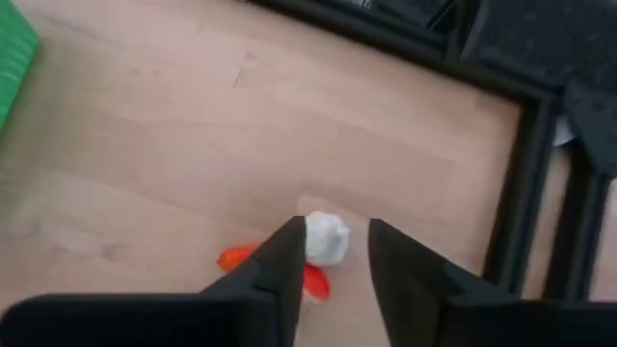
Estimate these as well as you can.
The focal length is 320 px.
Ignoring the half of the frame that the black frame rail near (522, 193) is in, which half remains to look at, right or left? left
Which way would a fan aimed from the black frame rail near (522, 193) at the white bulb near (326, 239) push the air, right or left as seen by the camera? left
